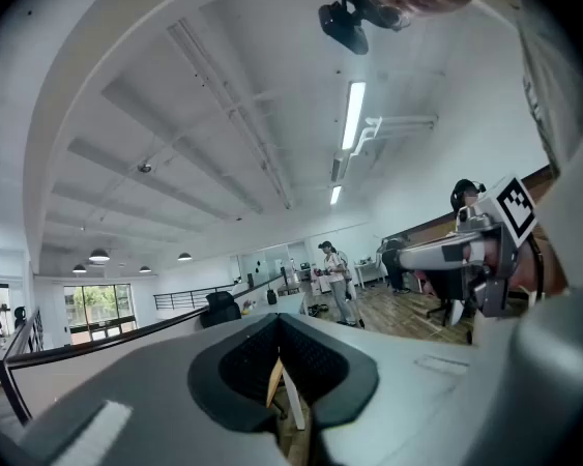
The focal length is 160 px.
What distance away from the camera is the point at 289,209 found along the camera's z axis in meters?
6.091

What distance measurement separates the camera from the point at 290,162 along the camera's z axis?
3.522 m

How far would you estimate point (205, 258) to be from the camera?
19.307 ft

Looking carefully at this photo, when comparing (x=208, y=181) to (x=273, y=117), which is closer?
(x=273, y=117)

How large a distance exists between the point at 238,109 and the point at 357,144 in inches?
74.84

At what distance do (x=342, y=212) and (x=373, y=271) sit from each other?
2.501 metres

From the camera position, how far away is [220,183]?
352.2 cm

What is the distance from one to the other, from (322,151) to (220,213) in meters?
4.321

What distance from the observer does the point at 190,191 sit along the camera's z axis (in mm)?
3809

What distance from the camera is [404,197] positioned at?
3642 millimetres

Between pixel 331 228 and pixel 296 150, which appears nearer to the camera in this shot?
pixel 296 150

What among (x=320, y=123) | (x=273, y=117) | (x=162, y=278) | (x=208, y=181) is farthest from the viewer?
(x=162, y=278)

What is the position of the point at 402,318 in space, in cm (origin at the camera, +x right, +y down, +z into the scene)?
(193.0, 144.0, 219.3)

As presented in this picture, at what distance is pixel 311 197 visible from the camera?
5757mm

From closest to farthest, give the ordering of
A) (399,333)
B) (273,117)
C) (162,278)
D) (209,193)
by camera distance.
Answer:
(399,333) < (273,117) < (209,193) < (162,278)

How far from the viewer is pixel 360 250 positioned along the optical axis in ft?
18.564

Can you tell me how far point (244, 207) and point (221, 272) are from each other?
273.2 centimetres

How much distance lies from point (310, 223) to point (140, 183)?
544.5cm

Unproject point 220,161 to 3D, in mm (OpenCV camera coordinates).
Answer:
(-1540, -1598, 3066)

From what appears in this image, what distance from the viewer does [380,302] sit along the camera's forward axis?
3230 mm

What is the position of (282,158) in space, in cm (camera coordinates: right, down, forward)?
(-19.5, -168.1, 336.3)

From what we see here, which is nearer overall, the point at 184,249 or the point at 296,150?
the point at 296,150

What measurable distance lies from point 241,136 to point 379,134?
218.5 centimetres
